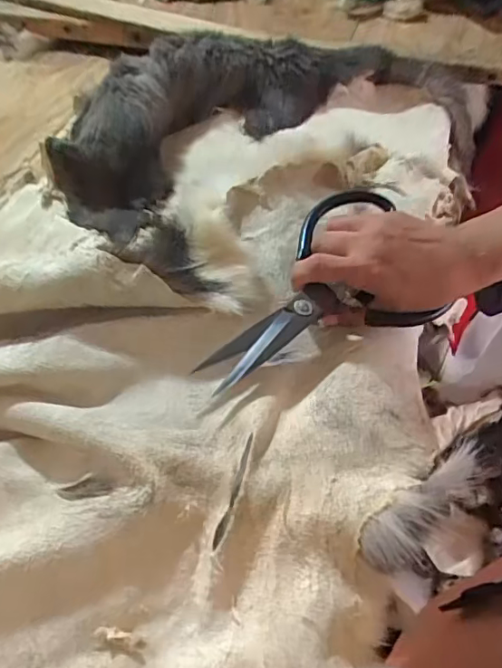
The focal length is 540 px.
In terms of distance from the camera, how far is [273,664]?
263mm

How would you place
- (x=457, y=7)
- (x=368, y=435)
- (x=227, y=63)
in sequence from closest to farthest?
(x=368, y=435) < (x=227, y=63) < (x=457, y=7)

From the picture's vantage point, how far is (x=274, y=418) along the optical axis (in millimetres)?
345

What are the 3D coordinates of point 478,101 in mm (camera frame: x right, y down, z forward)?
(272, -277, 639)

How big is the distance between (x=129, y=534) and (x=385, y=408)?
0.595 ft

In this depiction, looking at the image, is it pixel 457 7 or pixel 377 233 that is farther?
pixel 457 7

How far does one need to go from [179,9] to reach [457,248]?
0.50m

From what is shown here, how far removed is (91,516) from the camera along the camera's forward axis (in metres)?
0.29

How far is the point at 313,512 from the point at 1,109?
59.2 cm

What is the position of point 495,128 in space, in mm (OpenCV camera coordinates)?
(310, -260, 680)

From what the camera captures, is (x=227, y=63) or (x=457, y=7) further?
(x=457, y=7)

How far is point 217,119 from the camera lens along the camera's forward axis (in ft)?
1.88

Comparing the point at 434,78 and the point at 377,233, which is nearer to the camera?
the point at 377,233

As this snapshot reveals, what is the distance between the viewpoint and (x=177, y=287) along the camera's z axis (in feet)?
1.22

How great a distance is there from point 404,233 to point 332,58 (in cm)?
30.2

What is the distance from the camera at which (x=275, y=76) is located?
1.867 feet

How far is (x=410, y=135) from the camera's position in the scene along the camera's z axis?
1.826 feet

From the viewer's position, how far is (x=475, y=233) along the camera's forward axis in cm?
36.8

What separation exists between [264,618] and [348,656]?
4.8cm

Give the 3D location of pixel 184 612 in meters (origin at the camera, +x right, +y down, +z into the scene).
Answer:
(-0.036, 0.151, 0.291)

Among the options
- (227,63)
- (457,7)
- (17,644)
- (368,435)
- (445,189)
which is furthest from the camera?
(457,7)

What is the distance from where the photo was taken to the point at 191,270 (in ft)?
1.32

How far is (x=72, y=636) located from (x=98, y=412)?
0.12m
